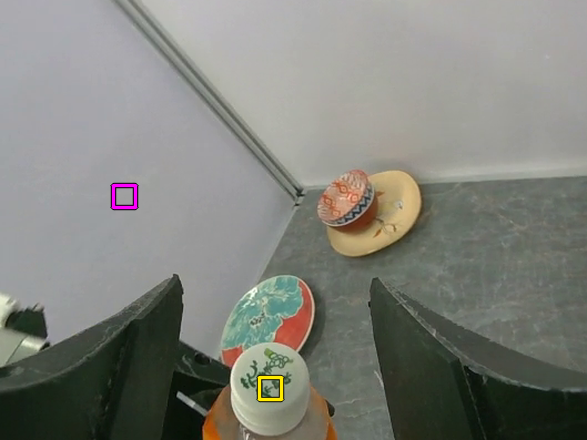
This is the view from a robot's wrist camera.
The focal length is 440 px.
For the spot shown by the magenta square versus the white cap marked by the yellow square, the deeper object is the spot shown by the magenta square.
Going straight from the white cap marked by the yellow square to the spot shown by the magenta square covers 732 mm.
